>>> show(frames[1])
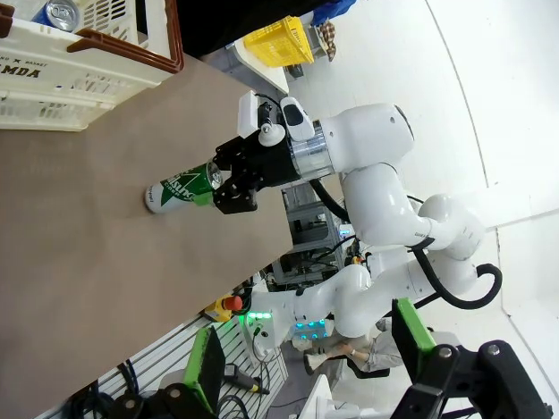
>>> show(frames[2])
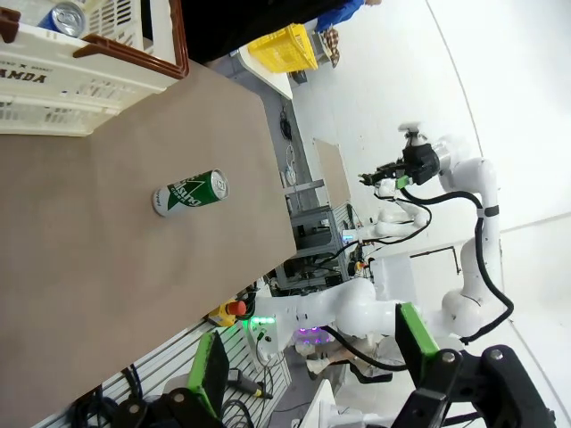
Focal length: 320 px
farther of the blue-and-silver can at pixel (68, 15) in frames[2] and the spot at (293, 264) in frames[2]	the spot at (293, 264) in frames[2]
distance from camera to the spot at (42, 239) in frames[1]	32.8 cm
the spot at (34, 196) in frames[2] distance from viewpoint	31.5 cm
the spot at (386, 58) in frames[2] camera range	397.4 cm
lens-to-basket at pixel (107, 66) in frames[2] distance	25.8 cm
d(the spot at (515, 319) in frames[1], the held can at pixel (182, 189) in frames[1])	434.9 cm
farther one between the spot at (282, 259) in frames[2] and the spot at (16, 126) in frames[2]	the spot at (282, 259) in frames[2]
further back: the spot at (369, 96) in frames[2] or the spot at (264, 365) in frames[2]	the spot at (369, 96) in frames[2]
